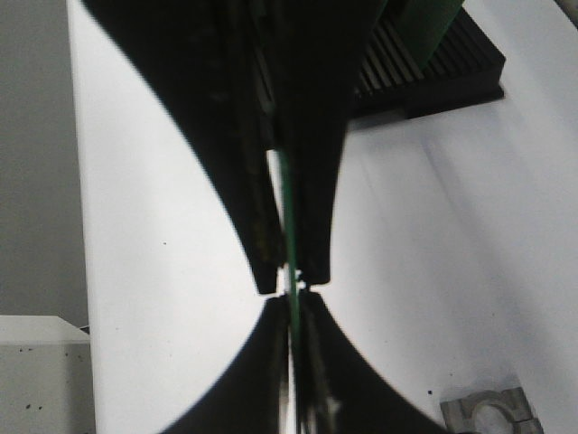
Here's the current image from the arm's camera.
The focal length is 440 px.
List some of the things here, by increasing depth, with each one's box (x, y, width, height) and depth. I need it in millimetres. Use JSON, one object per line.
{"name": "gray metal bracket", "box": [441, 387, 103, 47], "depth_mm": 277}
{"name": "black slotted rack", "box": [353, 9, 153, 109], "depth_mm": 373}

